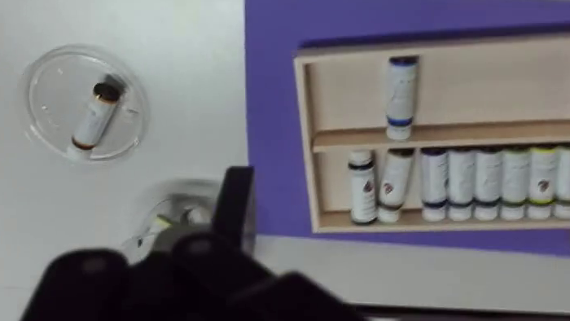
**I'd like the distance from the camera to the point at (210,188). A rough figure will do. Use a full sentence.**
In camera coordinates, the point at (210,188) has a depth of 24 inches.

**dist the point at (72,84) to the point at (151,16)? A rough figure will do. Use a full sentence.**
The point at (72,84) and the point at (151,16) are 4 inches apart.

**purple mat visible? Yes or no?**
Yes.

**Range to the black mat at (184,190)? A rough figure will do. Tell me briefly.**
I can't see the black mat here.

